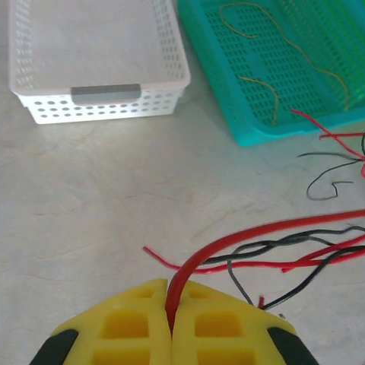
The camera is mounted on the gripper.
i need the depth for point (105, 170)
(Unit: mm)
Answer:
392
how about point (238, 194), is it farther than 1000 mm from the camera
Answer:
no
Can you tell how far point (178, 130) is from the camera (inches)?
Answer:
17
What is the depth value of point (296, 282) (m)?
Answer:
0.39
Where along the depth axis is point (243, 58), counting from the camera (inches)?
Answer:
20
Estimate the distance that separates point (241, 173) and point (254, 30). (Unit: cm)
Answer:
28
